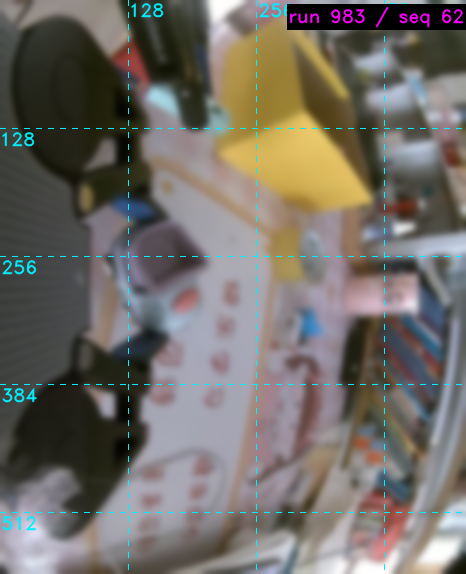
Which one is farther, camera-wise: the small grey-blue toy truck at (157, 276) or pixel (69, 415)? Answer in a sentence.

Of the small grey-blue toy truck at (157, 276) and pixel (69, 415), the more remote from the camera is the small grey-blue toy truck at (157, 276).

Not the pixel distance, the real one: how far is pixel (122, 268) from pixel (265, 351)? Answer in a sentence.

The direct distance between pixel (122, 268) and pixel (265, 351) works out to 25.1cm.

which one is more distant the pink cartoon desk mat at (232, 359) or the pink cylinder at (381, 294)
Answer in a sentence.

Given the pink cartoon desk mat at (232, 359) and the pink cylinder at (381, 294), the farther one from the lens is the pink cylinder.

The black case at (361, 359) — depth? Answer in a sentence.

Relative to the camera, the black case at (361, 359) sits at a depth of 48.5cm.

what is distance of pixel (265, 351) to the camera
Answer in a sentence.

The camera's distance to pixel (265, 351) comes out to 32.3cm.

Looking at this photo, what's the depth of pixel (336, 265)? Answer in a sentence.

Along the camera's viewing axis, pixel (336, 265) is 50.1cm out.

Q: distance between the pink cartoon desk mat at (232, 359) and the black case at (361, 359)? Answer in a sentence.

Measured point to point, the pink cartoon desk mat at (232, 359) and the black case at (361, 359) are 34.8cm apart.

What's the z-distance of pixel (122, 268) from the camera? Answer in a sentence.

The camera sees pixel (122, 268) at a depth of 11.1cm.

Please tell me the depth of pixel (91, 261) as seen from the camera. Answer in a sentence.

In this image, the depth of pixel (91, 261) is roughly 18.4cm.

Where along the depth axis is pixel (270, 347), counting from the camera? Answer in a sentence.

The estimated depth of pixel (270, 347) from the camera is 32.6cm.

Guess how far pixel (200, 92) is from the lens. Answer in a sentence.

The range from the camera to pixel (200, 92) is 13.1cm.

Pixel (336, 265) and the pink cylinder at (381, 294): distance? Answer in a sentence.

The Euclidean distance from pixel (336, 265) to the pink cylinder at (381, 294) measures 11.0cm.

